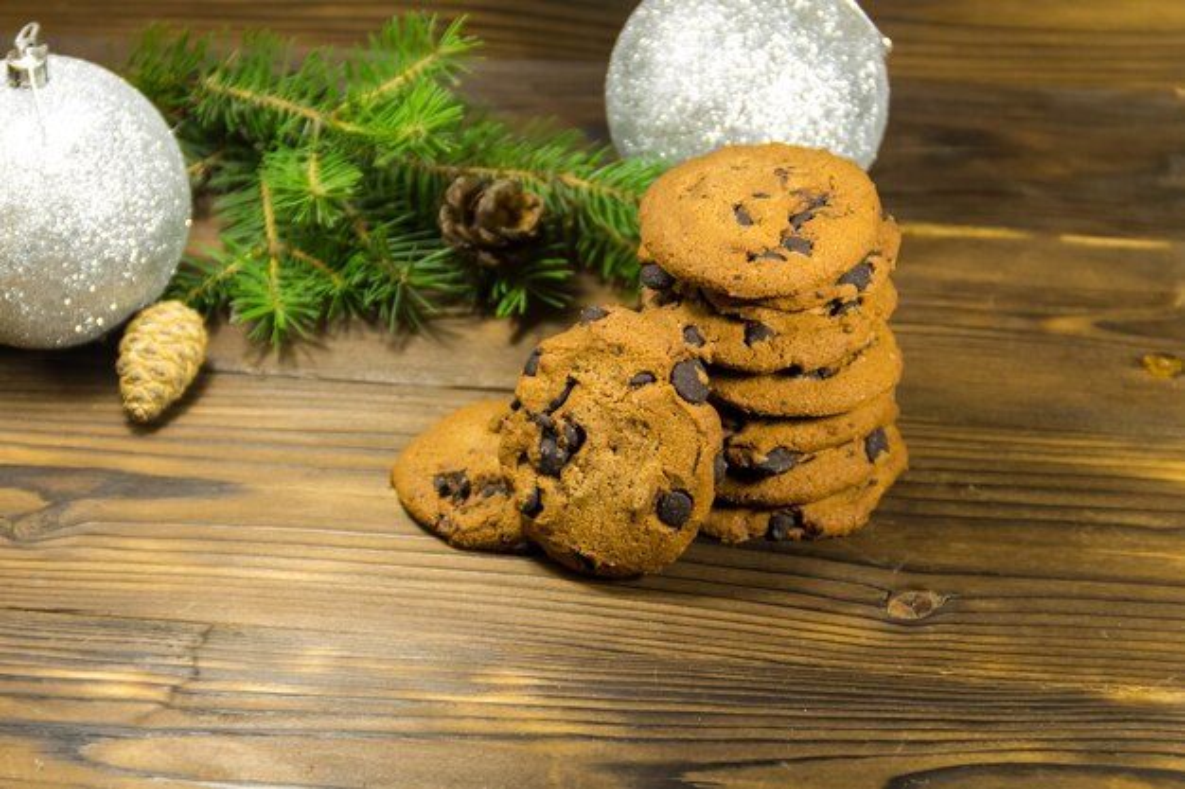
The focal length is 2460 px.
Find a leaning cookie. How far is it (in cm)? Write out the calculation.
Position in the image: (612, 445)
Opposite edges: (612, 311), (614, 576)
Size in the image = √((614 − 612)² + (576 − 311)²) = 265 px
Real size ≈ 6.5 cm
Depth = focal length × real size ÷ size in the image = 2460 × 6.5 ÷ 265 = 60.3 cm
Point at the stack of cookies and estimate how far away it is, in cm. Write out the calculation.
Position in the image: (784, 330)
Opposite edges: (746, 148), (826, 534)
Size in the image = √((826 − 746)² + (534 − 148)²) = 394 px
Real size ≈ 9.9 cm
Depth = focal length × real size ÷ size in the image = 2460 × 9.9 ÷ 394 = 61.8 cm
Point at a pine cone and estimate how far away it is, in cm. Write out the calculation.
Position in the image: (159, 358)
Opposite edges: (133, 419), (180, 303)
Size in the image = √((180 − 133)² + (419 − 303)²) = 125 px
Real size ≈ 3.4 cm
Depth = focal length × real size ÷ size in the image = 2460 × 3.4 ÷ 125 = 66.9 cm
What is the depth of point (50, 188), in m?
0.648
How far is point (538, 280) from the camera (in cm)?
72.9
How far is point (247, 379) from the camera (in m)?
0.692
